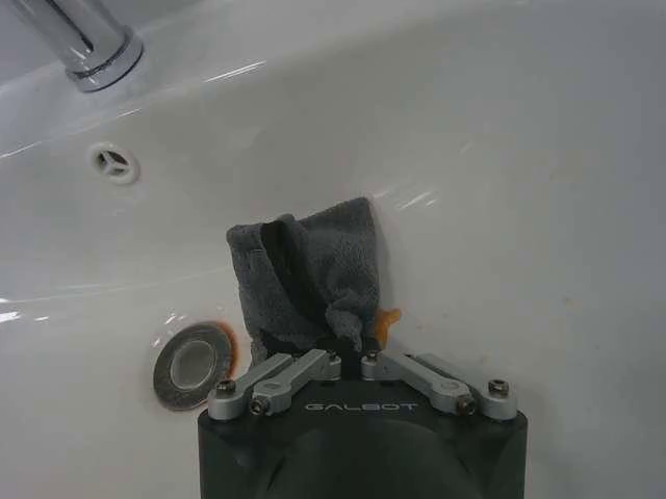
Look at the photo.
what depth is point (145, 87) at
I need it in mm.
Approximately 233 millimetres.
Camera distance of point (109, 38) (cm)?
Approximately 23.8 centimetres.
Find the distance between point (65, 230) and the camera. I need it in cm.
Approximately 28.4 centimetres.
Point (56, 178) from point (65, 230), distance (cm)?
Approximately 4.1 centimetres.
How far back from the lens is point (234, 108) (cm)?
Approximately 22.3 centimetres.
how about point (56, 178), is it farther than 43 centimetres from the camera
No.
